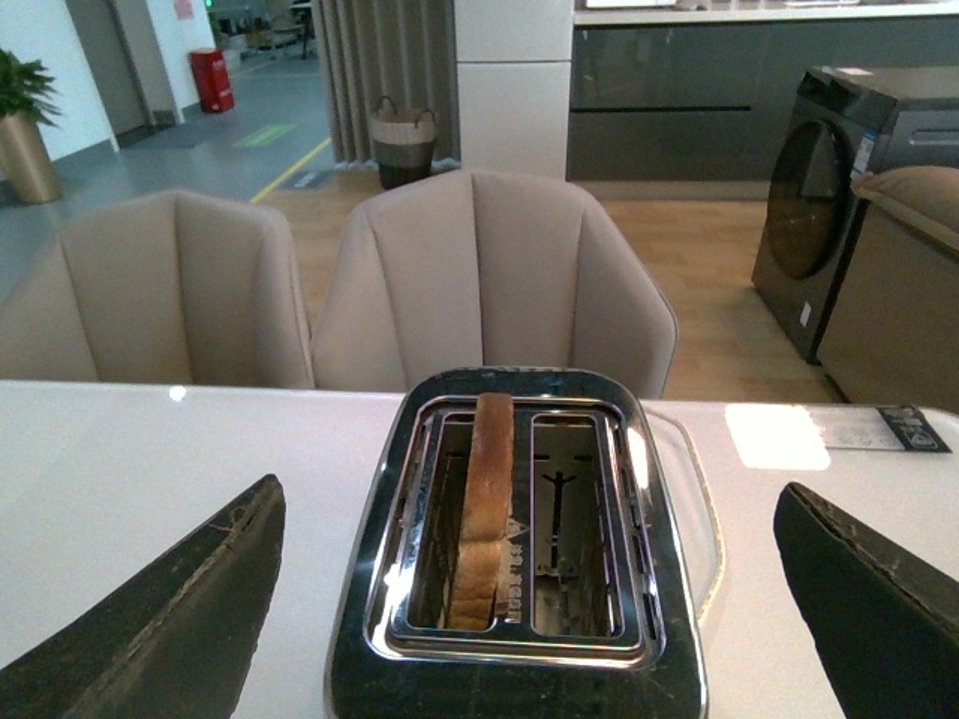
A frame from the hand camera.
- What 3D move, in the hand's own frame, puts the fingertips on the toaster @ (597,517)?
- right: 54 mm / down: 160 mm / forward: 160 mm
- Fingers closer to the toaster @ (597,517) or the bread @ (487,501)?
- the bread
